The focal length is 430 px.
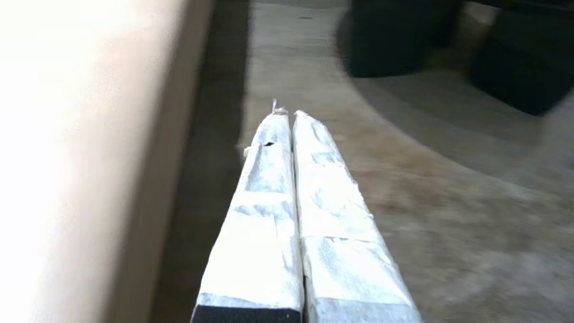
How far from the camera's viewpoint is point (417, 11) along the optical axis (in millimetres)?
1098

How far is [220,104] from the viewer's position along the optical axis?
3.692 feet

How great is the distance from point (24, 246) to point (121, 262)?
0.078 m

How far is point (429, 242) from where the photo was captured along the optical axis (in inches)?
35.50

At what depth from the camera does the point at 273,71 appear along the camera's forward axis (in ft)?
4.102

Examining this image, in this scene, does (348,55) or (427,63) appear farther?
(427,63)

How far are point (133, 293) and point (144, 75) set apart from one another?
250 mm

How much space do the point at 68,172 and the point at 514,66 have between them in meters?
1.156

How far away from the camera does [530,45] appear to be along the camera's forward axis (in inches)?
43.80

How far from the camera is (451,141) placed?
1.116 meters

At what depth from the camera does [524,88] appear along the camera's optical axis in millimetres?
1191

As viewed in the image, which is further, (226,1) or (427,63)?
(226,1)

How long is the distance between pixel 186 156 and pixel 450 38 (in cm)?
97.2

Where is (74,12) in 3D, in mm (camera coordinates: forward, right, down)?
(572, -302, -212)

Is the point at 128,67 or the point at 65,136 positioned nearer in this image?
the point at 65,136

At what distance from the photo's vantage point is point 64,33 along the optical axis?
0.532m

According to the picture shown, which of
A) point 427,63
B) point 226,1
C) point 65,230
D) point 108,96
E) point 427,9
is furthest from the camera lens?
point 226,1

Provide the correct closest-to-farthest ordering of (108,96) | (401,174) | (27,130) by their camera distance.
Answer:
(27,130)
(108,96)
(401,174)

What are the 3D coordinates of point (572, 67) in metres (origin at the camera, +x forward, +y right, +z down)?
(1.086, 0.689, -0.228)

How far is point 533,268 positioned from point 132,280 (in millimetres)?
798

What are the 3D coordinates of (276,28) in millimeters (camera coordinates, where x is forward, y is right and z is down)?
(1415, -39, -444)

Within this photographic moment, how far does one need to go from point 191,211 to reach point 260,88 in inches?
17.73

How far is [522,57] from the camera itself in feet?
3.750
